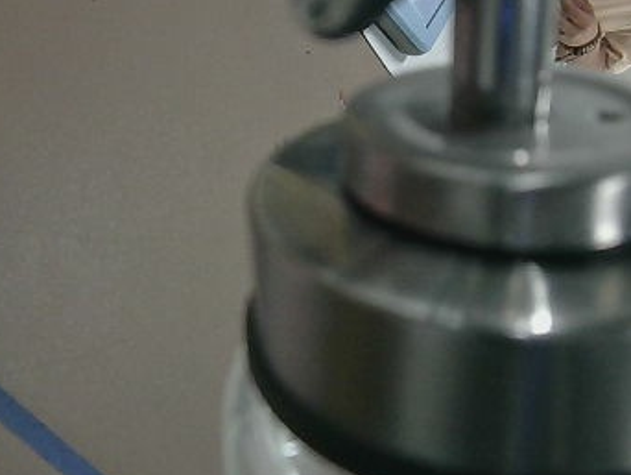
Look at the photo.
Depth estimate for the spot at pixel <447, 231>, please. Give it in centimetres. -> It's about 21.8 cm away.
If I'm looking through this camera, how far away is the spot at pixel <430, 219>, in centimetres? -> Close to 21.9 cm.
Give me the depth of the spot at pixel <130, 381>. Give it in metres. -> Close to 0.364 m.
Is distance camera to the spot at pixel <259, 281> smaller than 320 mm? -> Yes
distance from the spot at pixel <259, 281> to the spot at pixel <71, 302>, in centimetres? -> Best guess: 13.5 cm.
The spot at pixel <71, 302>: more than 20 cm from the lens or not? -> Yes
